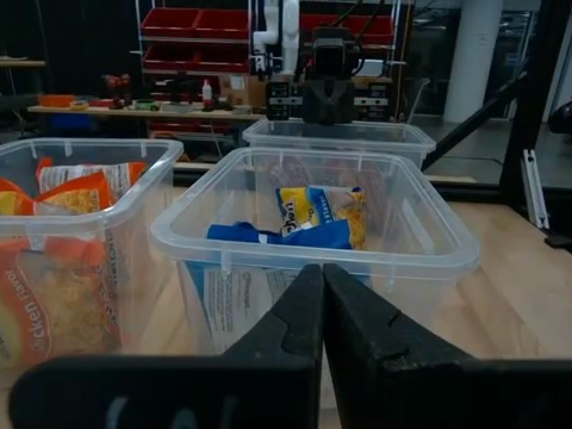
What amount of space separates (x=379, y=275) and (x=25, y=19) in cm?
427.5

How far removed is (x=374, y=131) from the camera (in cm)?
64.0

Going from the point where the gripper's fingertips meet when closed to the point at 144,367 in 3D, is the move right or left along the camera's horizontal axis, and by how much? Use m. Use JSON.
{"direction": "left", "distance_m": 0.025}

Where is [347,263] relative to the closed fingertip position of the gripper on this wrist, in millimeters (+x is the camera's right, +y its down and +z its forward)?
(18, 4, 82)

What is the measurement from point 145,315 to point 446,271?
11.12 inches

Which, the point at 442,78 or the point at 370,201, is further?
the point at 442,78

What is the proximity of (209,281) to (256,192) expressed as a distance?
0.235 metres

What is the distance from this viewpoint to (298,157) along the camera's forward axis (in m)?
0.429

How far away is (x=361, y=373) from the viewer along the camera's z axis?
68 mm

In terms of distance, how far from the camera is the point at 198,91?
10.539 ft

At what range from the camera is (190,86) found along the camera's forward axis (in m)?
3.203

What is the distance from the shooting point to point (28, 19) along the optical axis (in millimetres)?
3359

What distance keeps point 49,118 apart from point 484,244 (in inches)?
129.73

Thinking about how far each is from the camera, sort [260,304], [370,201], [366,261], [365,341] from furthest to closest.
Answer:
[370,201], [260,304], [366,261], [365,341]

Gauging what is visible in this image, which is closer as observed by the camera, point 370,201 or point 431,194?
point 431,194

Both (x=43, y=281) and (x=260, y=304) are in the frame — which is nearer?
(x=260, y=304)

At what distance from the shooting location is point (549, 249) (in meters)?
0.556

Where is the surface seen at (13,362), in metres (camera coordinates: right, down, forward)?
(-0.206, 0.112, 0.291)

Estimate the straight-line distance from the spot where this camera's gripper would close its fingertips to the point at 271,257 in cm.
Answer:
9.0

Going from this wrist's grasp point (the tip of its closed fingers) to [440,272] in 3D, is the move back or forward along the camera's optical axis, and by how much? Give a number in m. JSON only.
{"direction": "forward", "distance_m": 0.079}

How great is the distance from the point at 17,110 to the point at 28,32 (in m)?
0.686

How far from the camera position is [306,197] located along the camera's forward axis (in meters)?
0.407

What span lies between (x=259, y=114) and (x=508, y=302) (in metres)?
2.669

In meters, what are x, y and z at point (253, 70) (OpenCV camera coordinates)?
(-0.261, -1.144, 3.089)

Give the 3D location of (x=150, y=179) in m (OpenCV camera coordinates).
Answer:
(-0.109, -0.028, 0.314)

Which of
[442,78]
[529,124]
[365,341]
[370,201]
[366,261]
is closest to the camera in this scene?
[365,341]

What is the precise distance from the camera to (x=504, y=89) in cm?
67.4
